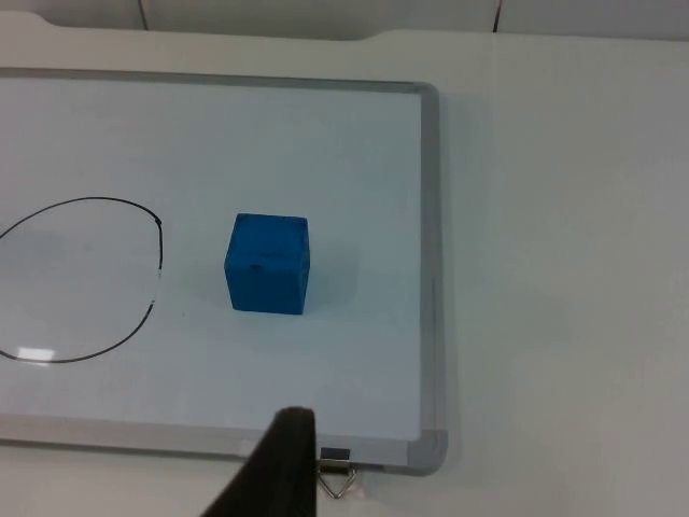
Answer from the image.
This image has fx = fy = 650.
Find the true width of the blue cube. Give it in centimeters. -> It measures about 5.8 cm.
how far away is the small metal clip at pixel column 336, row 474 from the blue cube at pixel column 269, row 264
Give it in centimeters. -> Roughly 13.7 cm.
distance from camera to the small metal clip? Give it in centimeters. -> Approximately 39.2 cm.
